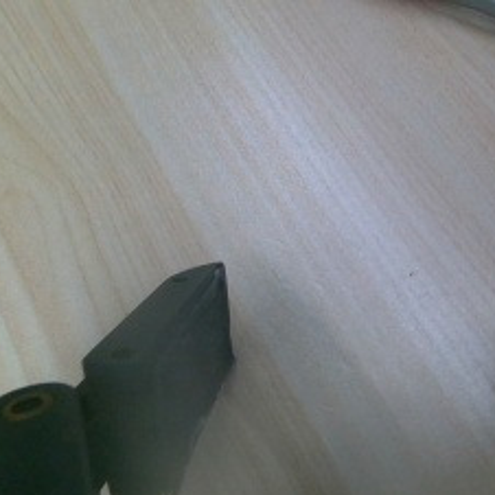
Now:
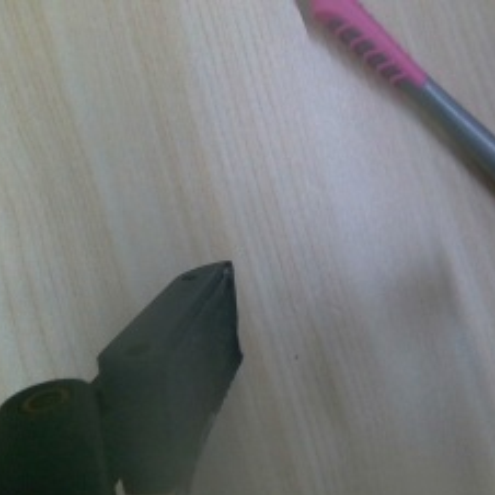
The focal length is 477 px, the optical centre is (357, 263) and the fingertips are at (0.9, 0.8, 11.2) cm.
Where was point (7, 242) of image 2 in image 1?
[78, 232]
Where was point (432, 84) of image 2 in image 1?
out of view
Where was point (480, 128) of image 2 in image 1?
out of view
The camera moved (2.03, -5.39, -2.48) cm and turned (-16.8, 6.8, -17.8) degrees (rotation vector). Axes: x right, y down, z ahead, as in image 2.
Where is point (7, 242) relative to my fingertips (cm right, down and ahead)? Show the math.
Same point in image 1: (78, 232)
Lens distortion: small
Without the rotation = (78, 232) rotated by (16.8, -6.8, 17.8) degrees = (15, -36)
Disparity in y = -36 - 242 = -278 px
Pixels from centre = -36 - 263 = -299 px
Depth = (focal length · move down - pixels from centre · move ahead) / disparity = (477 · (-5.39) - (-299) · (-2.48)) / (-278) = (-2571.03 - 741.52) / (-278) = -3312.55 / (-278) = 11.9 cm
Right of the camera = (x - centre x) · depth / focal length = (7 - 357) · 11.9 / 477 = -8.7 cm
Down from the camera = (y - centre y) · depth / focal length = (242 - 263) · 11.9 / 477 = -0.5 cm
From the fingertips = (right, down, depth) - fingertips = (-8.7, -0.5, 11.9) - (0.9, 0.8, 11.2) = (-9.6, -1.3, 0.7) cm
Between the fingers? no
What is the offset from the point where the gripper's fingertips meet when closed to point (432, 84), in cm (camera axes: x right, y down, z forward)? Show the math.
Same point in image 1: out of view, so can't triangulate
Depth ≈ 12.9 cm
Right of the camera = (x - centre x) · depth / focal length = (432 - 357) · 12.9 / 477 = 2.0 cm
Down from the camera = (y - centre y) · depth / focal length = (84 - 263) · 12.9 / 477 = -4.8 cm
From the fingertips = (right, down, depth) - fingertips = (2.0, -4.8, 12.9) - (0.9, 0.8, 11.2) = (1.1, -5.6, 1.7) cm
Between the fingers? no
